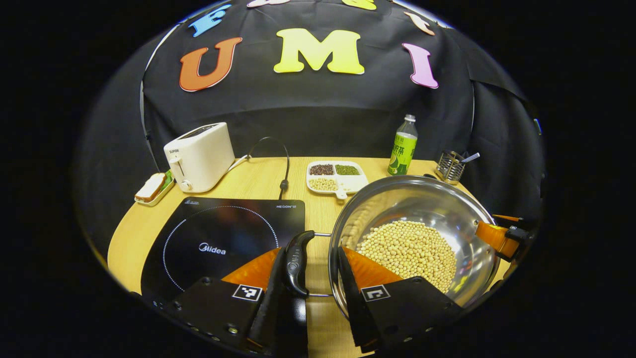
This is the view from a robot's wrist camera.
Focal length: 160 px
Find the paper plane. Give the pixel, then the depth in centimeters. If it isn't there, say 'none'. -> none
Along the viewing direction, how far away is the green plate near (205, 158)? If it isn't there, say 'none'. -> none
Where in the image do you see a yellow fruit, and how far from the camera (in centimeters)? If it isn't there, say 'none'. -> none
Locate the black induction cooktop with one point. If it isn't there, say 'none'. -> (218, 238)
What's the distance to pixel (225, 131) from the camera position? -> 42.9 centimeters
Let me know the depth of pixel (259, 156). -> 62.0 centimeters
